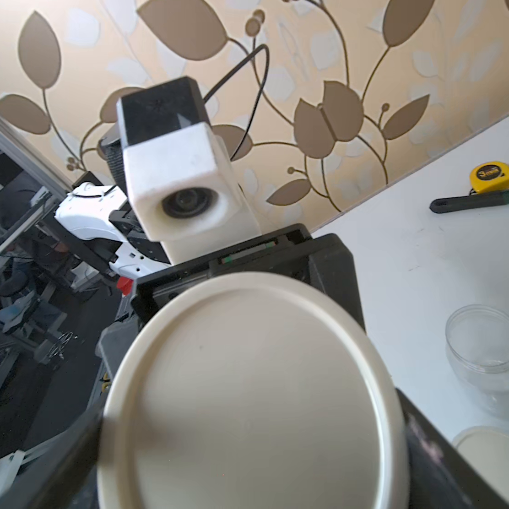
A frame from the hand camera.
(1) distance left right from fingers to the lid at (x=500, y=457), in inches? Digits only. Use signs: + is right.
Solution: 9.1
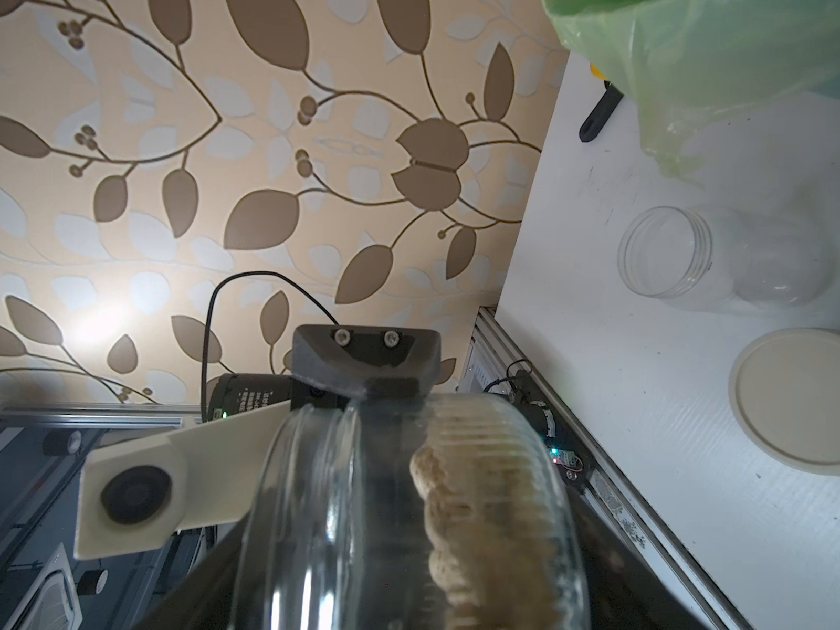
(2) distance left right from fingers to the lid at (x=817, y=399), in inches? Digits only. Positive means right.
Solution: 9.2
